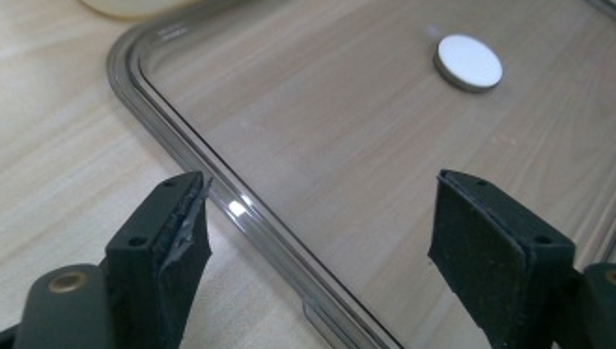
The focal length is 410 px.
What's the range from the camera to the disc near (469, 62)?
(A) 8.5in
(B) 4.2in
(A)
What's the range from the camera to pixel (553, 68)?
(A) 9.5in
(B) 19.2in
(A)
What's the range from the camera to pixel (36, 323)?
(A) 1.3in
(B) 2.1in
(B)
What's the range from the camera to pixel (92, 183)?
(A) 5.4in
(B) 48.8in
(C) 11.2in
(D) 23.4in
(A)
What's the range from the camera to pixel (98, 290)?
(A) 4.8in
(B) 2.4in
(B)
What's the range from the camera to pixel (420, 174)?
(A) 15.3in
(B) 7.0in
(B)
